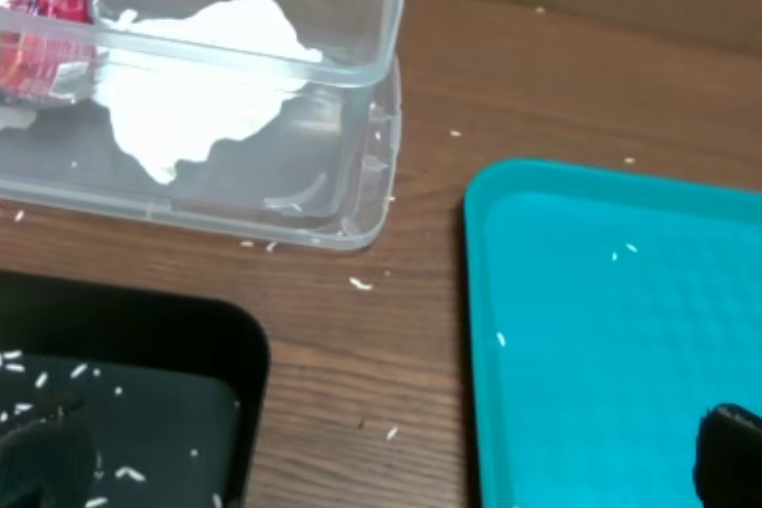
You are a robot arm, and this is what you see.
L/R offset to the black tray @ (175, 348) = left 0.088 m
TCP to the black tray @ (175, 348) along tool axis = 0.128 m
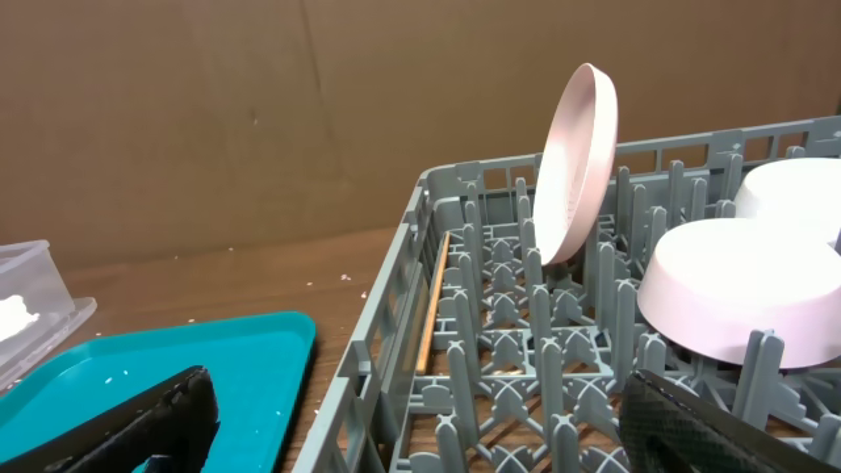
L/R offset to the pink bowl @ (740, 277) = right 0.191 m
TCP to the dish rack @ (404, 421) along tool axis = 0.140 m
